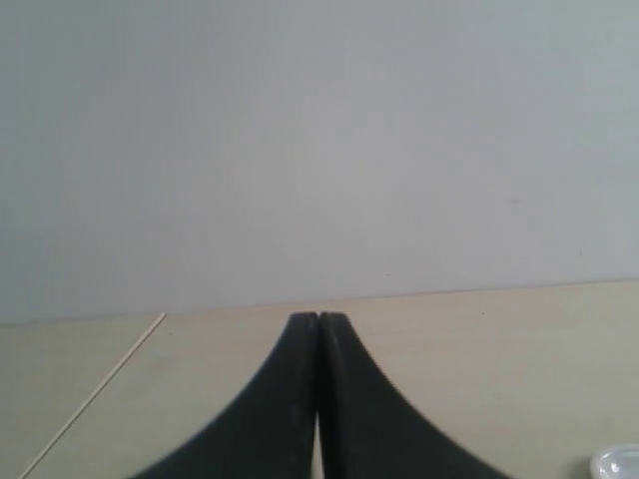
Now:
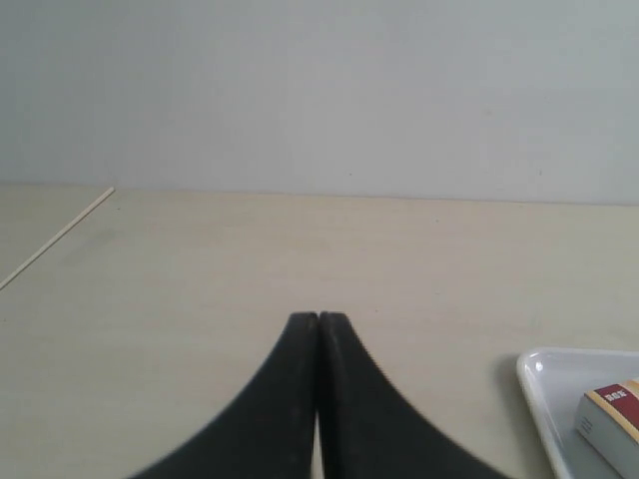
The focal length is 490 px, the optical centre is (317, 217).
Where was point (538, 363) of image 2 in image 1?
[614, 465]
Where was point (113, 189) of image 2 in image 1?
[164, 314]
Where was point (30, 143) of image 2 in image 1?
[89, 280]
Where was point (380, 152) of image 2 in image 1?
[416, 251]
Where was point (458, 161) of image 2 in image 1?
[495, 251]
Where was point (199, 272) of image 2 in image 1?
hidden
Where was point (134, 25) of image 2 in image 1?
[178, 166]
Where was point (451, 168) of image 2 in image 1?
[489, 259]
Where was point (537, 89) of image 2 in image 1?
[560, 175]
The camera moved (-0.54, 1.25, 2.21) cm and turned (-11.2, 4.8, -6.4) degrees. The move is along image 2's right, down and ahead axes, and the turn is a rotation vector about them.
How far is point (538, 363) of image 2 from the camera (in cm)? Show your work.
Same point in image 1: (614, 465)
Lens distortion: small
Without the rotation = (614, 465) rotated by (11.2, -4.8, 6.4) degrees = (520, 372)
Parallax in x = 520 - 538 = -18 px
Pixels from centre = 520 - 317 = 203 px
Depth = (focal length * move right - pixels from centre * move ahead) / parallax = (490 * (-0.54) - 203 * 2.21) / (-18) = (-264.6 - 448.63) / (-18) = -713.23 / (-18) = 39.6 cm
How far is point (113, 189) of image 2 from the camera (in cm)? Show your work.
Same point in image 1: (164, 314)
Lens distortion: small
Without the rotation = (164, 314) rotated by (11.2, -4.8, 6.4) degrees = (116, 198)
Parallax in y = 198 - 189 = 9 px, too small to triangulate
Depth by eye ≈ 73.3 cm
